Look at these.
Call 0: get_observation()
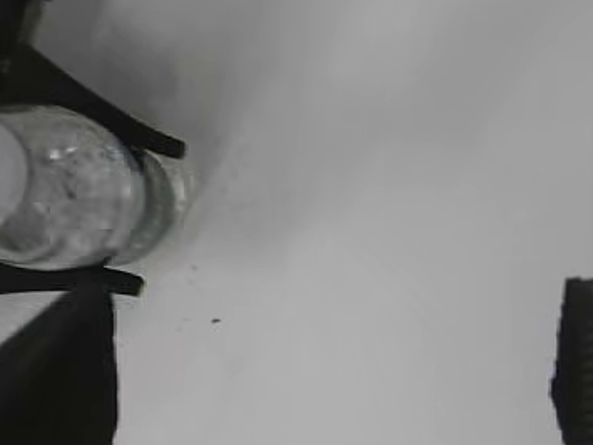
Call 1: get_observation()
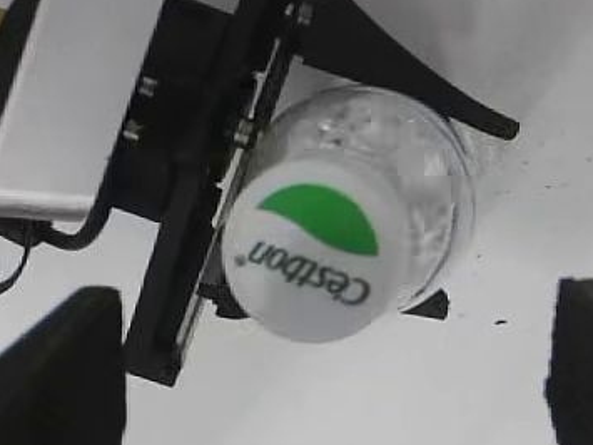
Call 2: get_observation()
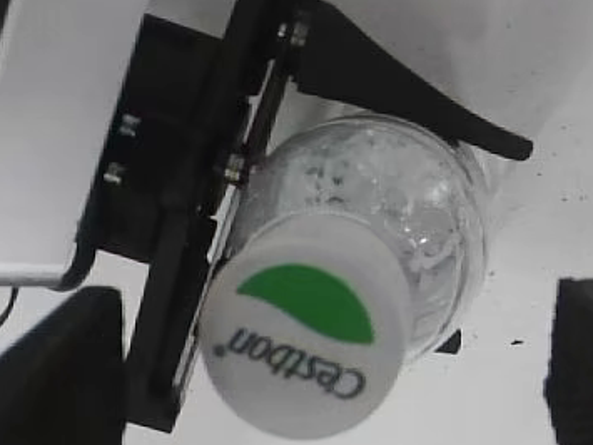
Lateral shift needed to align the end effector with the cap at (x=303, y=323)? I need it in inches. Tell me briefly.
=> 0.2 inches to the left, roughly.
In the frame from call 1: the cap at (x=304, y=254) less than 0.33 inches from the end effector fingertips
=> No
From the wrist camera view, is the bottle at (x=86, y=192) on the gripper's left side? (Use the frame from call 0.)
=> Yes
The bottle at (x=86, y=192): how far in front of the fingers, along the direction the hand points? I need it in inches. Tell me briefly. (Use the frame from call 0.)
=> Close to 5.6 inches.
